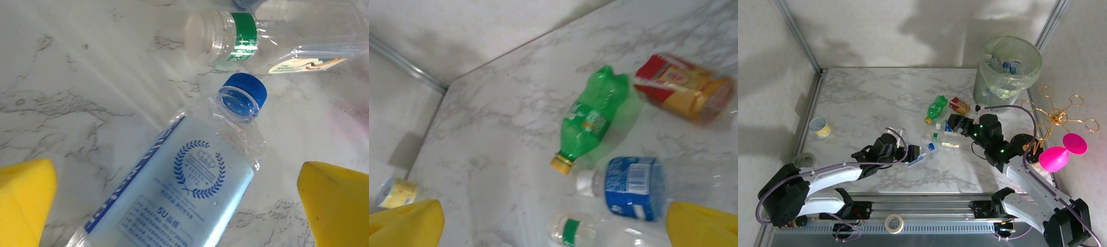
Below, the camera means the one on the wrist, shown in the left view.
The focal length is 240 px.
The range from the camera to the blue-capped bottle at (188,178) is 11.8 cm.
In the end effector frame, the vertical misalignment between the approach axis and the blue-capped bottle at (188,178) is 2.0 cm down.
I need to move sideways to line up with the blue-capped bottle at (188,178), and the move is 0.5 cm to the right.
